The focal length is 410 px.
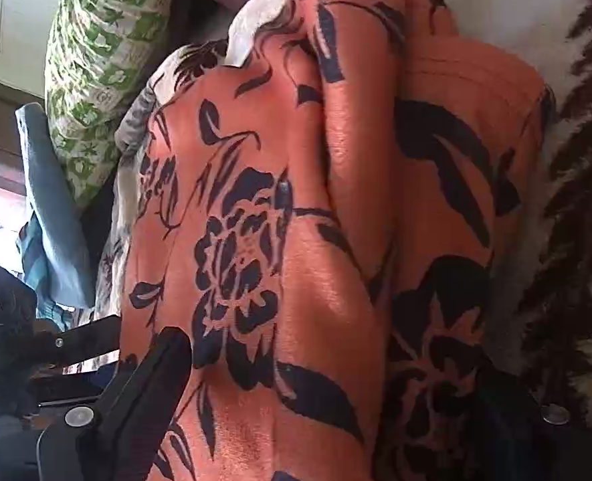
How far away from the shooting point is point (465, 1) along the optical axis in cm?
14.3

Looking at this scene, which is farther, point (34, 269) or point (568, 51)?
point (34, 269)

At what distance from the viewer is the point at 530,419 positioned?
71 mm

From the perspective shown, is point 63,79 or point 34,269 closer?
point 63,79

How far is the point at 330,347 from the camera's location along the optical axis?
0.08 metres

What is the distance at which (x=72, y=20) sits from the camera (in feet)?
1.25

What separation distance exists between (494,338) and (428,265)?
0.145 feet

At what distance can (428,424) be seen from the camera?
8.4cm

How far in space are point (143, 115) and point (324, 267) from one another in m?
0.46

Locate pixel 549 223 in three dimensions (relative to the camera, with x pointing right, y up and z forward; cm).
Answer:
(7.2, 0.4, 10.3)

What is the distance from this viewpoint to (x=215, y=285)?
0.415ft

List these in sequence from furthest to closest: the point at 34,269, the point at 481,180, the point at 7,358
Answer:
the point at 34,269
the point at 7,358
the point at 481,180

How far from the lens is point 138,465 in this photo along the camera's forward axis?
0.08 metres

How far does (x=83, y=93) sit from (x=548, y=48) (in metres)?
0.50

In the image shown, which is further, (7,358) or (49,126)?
(49,126)

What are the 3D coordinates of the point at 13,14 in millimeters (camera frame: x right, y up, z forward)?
(-753, 580, 775)

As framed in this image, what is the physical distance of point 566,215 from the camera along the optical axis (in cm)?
9.8

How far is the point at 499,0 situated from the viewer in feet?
0.42

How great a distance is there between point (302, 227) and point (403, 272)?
0.02 meters

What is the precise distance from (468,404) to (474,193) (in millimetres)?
50

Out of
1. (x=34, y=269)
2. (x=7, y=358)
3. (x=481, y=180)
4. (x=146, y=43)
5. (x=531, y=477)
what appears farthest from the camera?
(x=34, y=269)

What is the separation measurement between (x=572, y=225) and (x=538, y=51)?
0.06m

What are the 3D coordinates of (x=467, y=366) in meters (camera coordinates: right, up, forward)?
(0.039, -0.029, 0.086)
